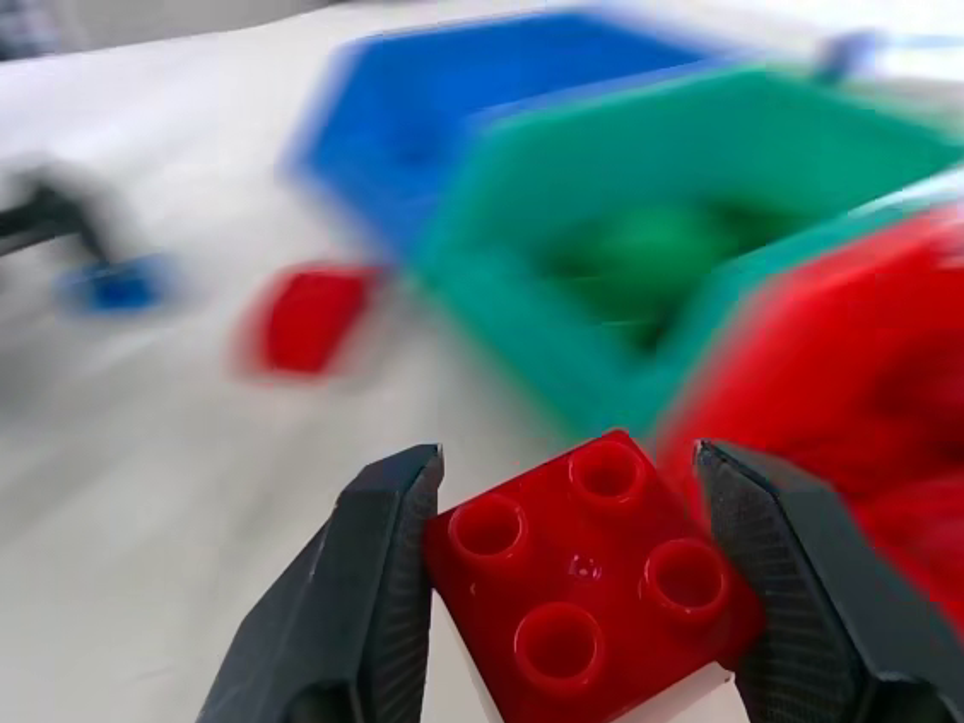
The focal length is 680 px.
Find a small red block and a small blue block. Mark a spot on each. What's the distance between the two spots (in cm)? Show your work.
Small red block: at (588, 599), depth ≈ 7.9 cm
Small blue block: at (118, 284), depth ≈ 27.5 cm
Gap across the image ≈ 19.2 cm
Depth gap = 27.5 − 7.9 = 19.6 cm
Total distance = √(gap across the image² + depth gap²) = √(19.2² + 19.6²) = 27.4 cm
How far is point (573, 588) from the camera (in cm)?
8.0
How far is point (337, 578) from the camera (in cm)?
6.7
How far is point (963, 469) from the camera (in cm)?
19.0
